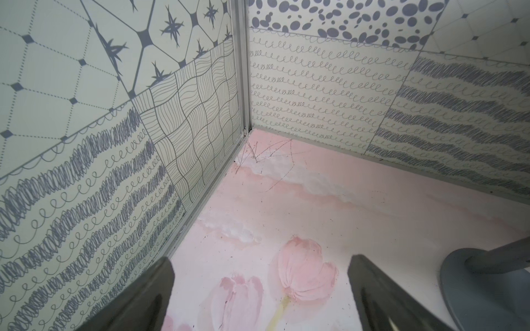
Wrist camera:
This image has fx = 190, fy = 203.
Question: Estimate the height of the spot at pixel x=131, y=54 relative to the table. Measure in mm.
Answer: 308

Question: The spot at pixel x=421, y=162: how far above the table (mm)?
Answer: 18

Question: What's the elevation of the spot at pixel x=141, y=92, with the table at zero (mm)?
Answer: 262

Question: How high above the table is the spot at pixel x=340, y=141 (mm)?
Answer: 24

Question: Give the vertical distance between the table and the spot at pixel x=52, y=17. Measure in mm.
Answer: 359

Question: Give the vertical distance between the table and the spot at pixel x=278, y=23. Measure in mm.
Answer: 294

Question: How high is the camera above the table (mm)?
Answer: 392

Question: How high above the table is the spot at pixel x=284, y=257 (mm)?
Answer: 0

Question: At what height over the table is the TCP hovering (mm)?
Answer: 289

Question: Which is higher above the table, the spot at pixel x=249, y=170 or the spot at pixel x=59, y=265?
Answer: spot at pixel x=59, y=265

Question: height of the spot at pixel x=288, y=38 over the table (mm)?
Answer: 268

